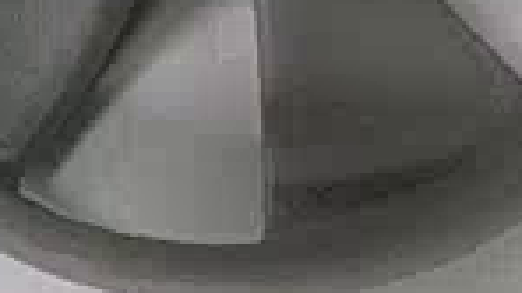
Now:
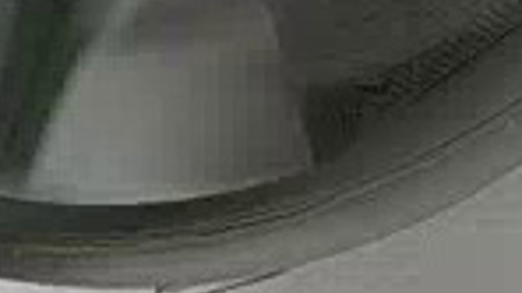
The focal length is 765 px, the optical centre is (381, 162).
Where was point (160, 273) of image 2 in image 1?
[129, 286]
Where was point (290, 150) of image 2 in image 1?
[250, 220]
